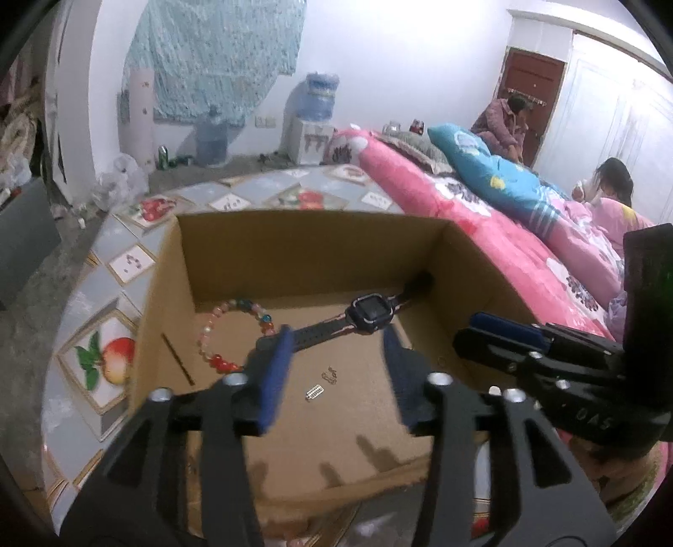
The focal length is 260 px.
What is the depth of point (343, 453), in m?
0.17
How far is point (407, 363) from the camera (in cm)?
8.9
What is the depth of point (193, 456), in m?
0.13
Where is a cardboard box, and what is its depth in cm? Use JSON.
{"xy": [332, 451], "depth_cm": 17.4}
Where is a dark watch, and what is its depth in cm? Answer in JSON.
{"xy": [368, 314], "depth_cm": 27.8}
